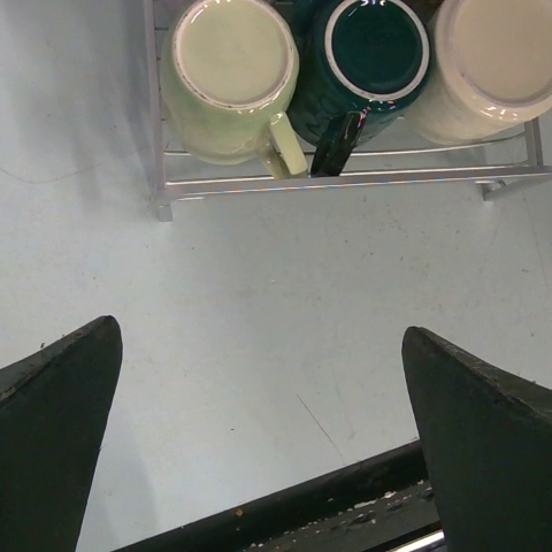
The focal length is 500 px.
If the photo were rotated 180 degrees, which side of the glossy pale green mug @ <229, 66> would the dark teal mug @ <363, 45> be on, right or left? Answer in JSON.

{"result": "left"}

I want a half-size crop that excludes the dark teal mug @ <363, 45>. Which half do I discard, right or left? Answer in JSON.

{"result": "right"}

